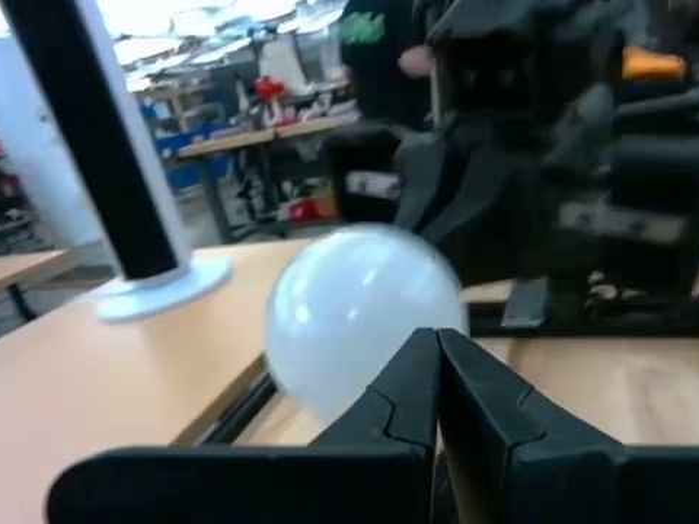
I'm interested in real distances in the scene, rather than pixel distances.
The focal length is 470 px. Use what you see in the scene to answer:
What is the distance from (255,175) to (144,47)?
2.53 metres

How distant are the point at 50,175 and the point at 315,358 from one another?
201.00 inches

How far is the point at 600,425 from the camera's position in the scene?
1.396ft

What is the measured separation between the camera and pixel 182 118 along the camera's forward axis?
11.610ft

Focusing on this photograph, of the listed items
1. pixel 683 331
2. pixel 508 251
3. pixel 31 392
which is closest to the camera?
pixel 508 251

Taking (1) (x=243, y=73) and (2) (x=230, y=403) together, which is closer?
(2) (x=230, y=403)

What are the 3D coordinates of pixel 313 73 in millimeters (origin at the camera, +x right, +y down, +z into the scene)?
(-213, -1160, 2936)

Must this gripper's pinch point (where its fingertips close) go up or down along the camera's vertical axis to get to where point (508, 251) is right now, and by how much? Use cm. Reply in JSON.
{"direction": "up", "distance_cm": 2.5}

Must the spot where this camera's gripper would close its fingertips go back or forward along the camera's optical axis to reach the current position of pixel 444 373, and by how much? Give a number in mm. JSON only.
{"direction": "back", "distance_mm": 22}

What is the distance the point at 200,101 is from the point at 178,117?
24.8 cm

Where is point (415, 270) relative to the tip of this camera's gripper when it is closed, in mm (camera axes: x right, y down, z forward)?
(-2, -18, 21)

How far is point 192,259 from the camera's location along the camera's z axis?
119.8 centimetres

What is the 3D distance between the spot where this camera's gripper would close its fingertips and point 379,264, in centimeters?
3.1

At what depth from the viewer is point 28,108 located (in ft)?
14.20

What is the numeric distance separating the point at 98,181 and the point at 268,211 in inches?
91.82

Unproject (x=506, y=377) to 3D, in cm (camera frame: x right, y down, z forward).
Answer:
(2.6, 1.9, 7.5)

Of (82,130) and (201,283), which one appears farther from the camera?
(201,283)

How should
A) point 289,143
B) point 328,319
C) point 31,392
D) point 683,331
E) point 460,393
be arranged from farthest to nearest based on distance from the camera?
1. point 289,143
2. point 31,392
3. point 683,331
4. point 328,319
5. point 460,393

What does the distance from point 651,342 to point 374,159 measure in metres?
0.45

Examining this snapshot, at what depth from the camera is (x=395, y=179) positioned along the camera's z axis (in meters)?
0.25

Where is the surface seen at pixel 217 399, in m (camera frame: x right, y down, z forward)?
(-0.173, 0.183, 0.641)

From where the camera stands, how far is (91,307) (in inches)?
45.36

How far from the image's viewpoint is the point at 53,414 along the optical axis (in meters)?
0.72

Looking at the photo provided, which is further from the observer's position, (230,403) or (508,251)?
(230,403)

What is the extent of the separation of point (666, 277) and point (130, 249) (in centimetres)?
99.1

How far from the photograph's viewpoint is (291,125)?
2467mm

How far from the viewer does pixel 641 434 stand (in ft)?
1.32
